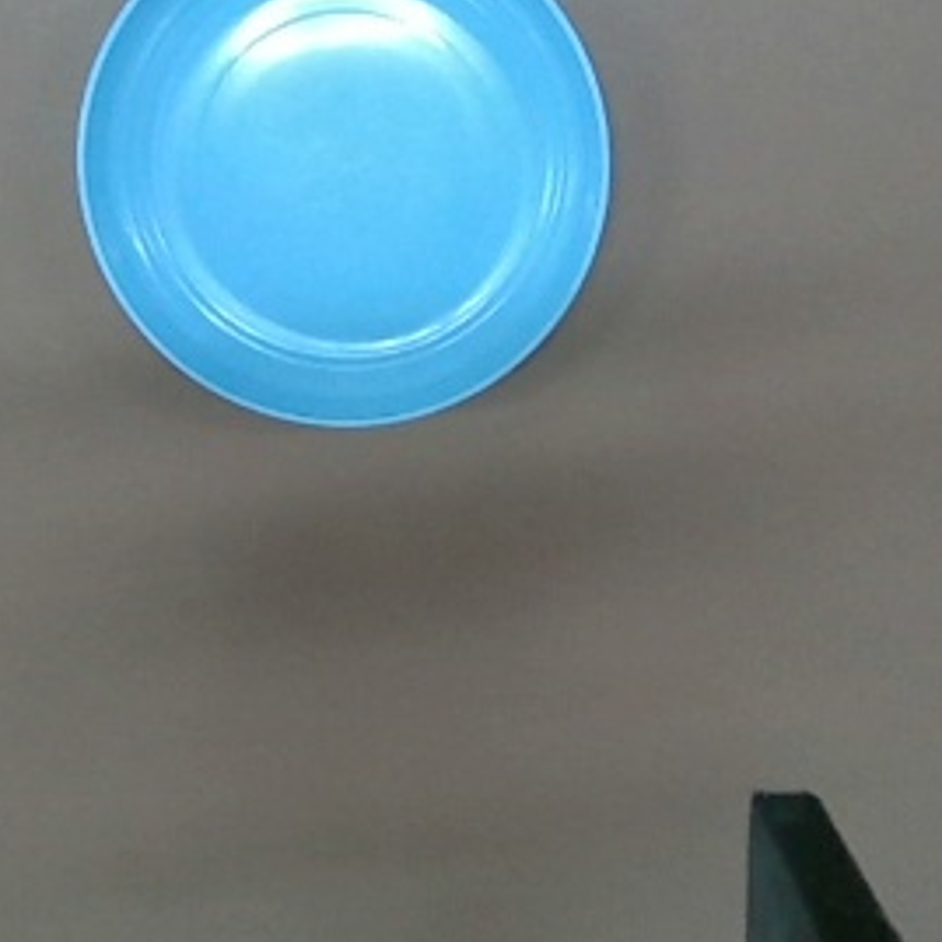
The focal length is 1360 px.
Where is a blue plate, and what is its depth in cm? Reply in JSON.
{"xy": [344, 169], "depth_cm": 51.8}
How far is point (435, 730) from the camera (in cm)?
57.0
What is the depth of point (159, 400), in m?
0.541
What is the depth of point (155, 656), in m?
0.560
